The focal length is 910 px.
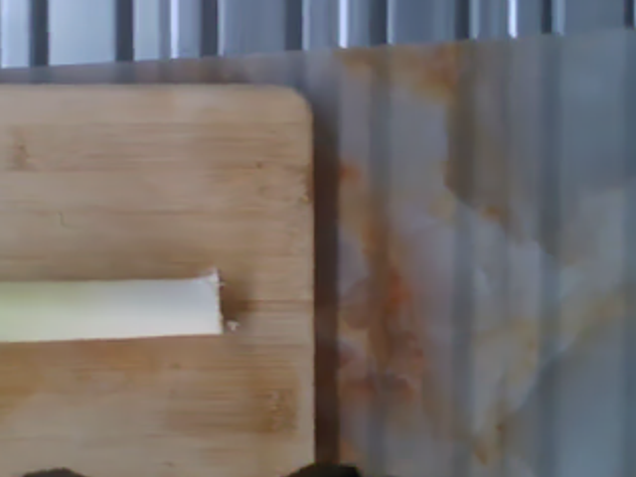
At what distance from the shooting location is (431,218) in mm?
438

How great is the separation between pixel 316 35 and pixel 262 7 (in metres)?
0.029

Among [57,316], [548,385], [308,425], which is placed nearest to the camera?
[57,316]

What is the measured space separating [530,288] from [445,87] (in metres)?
0.103

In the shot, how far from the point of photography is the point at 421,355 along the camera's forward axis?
43.8cm

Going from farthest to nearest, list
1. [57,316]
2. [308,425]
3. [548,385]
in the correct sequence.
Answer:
[548,385]
[308,425]
[57,316]

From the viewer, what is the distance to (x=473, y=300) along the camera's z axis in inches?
17.36

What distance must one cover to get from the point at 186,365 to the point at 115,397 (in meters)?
0.035

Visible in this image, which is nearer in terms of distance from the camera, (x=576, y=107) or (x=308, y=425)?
(x=308, y=425)

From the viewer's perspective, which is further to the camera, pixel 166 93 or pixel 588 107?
pixel 588 107

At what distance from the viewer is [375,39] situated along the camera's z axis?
0.435 meters

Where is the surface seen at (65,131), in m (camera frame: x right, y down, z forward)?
(-0.113, -0.048, 0.396)

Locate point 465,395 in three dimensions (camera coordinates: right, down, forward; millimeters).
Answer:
(69, 74, 441)

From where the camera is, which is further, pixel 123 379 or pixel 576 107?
pixel 576 107

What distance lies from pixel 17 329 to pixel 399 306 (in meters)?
0.176

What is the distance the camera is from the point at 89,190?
398 millimetres

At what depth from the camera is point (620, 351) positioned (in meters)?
0.450

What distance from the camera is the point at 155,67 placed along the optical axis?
0.420 meters

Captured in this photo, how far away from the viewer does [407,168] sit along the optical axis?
1.430 feet

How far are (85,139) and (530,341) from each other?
228mm

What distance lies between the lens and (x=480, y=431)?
44.2 centimetres

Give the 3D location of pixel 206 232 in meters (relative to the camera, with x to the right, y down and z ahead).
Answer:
(-0.050, -0.003, 0.406)

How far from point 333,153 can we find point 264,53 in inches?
2.26
